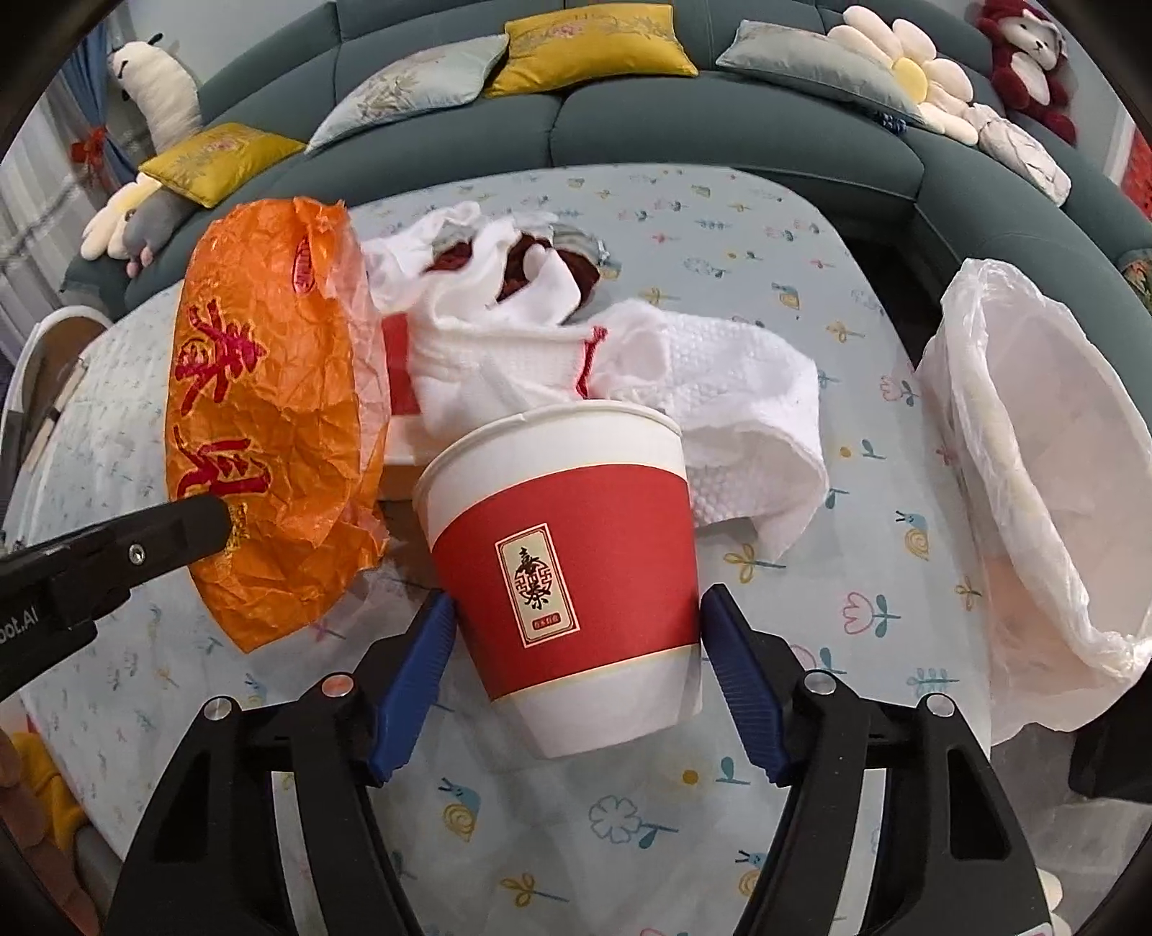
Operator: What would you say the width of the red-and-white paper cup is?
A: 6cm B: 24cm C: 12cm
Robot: A
